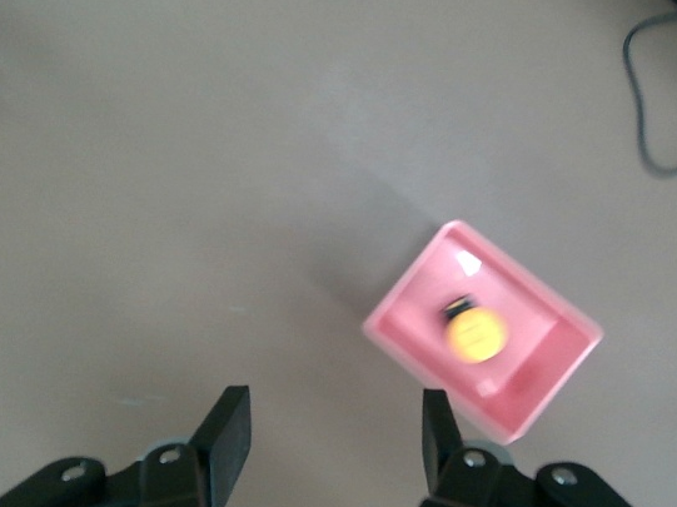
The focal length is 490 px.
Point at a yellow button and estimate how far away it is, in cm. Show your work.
Pixel: (477, 329)
Opposite edges: (456, 355), (496, 315)
Apparent size = sqrt((496 - 456)**2 + (355 - 315)**2) = 57 px
Real size ~ 4.2 cm
Distance = focal length * real size / apparent size = 490 * 4.2 / 57 = 36.1 cm
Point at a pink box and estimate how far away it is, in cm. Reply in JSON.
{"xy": [502, 392], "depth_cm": 42.7}
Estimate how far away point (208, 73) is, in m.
0.443
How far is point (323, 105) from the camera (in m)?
0.439
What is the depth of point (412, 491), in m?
0.441
